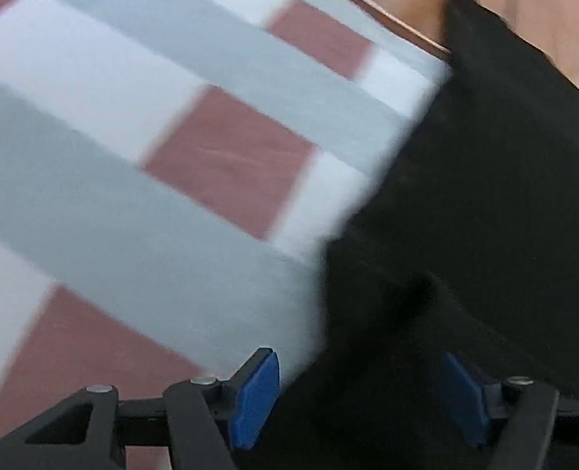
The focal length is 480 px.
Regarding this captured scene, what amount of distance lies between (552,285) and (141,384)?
23.2 centimetres

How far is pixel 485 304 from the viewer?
0.741ft

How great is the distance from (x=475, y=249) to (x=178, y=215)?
0.154m

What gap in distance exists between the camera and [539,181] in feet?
0.938

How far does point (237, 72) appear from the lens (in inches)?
8.90

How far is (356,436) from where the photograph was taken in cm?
16.4

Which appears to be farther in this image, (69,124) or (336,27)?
(336,27)

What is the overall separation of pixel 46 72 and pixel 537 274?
0.280 metres

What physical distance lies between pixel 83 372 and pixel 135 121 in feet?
0.345

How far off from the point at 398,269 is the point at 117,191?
0.128m

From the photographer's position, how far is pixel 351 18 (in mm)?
285

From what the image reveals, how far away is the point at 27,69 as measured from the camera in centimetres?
18.1

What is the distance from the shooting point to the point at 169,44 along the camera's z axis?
0.217 meters

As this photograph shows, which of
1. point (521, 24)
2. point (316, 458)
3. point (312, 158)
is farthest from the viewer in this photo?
point (521, 24)

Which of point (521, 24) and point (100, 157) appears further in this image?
point (521, 24)

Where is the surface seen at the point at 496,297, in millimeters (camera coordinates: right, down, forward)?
(109, 33, 231)

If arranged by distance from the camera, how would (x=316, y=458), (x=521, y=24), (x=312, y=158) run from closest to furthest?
1. (x=316, y=458)
2. (x=312, y=158)
3. (x=521, y=24)

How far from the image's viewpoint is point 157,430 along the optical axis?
0.094 metres

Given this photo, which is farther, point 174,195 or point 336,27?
point 336,27

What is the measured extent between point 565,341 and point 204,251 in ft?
0.677

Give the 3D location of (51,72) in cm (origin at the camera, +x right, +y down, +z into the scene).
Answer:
(-10.9, -7.4, 18.6)

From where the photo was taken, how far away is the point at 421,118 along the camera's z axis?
0.878 feet

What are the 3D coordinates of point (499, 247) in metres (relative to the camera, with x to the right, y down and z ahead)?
(0.117, 0.006, 0.246)
